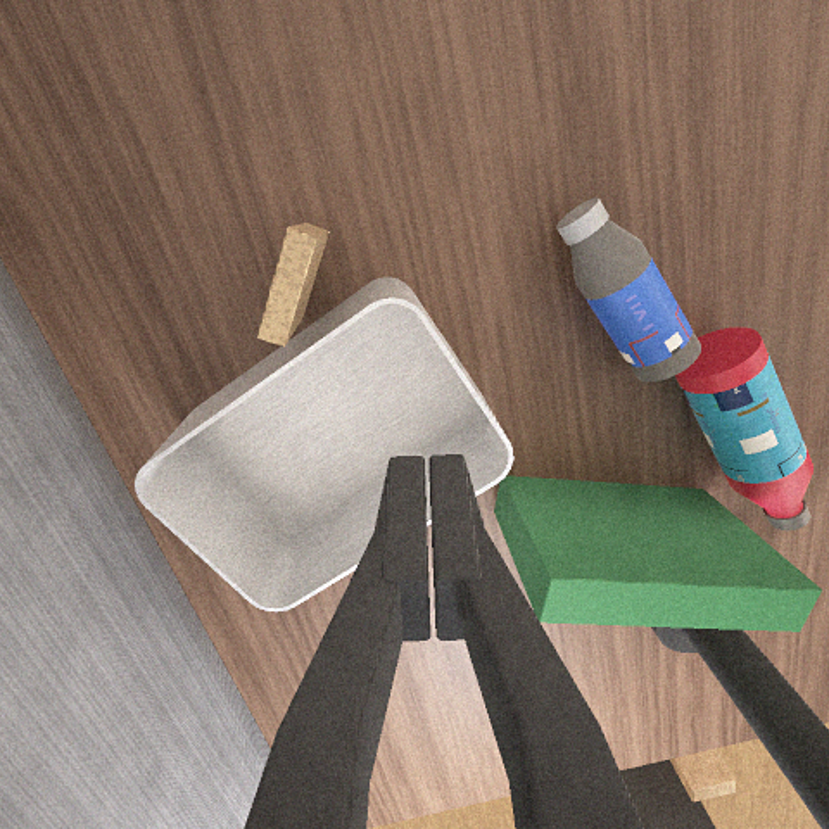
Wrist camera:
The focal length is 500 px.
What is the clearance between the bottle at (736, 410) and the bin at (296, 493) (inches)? 5.4 inches
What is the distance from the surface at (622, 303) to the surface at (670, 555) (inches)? 6.8 inches
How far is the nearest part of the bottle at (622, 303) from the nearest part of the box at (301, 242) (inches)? 5.9 inches
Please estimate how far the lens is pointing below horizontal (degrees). 67 degrees
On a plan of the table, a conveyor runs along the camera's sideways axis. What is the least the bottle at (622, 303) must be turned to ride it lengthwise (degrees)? 51 degrees
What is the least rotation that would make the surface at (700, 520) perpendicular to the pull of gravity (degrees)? 90 degrees
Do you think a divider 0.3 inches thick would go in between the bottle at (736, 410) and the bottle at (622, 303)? Yes
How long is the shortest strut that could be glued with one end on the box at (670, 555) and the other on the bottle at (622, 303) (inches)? 3.9 inches
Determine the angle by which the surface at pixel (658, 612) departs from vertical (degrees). 90 degrees
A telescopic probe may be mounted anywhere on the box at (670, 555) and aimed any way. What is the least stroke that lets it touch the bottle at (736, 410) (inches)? 0.6 inches
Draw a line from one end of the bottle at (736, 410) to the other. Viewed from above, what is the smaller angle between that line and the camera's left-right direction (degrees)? 55 degrees
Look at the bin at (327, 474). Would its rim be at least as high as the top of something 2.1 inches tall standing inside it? Yes
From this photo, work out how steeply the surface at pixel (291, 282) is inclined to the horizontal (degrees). 1 degree
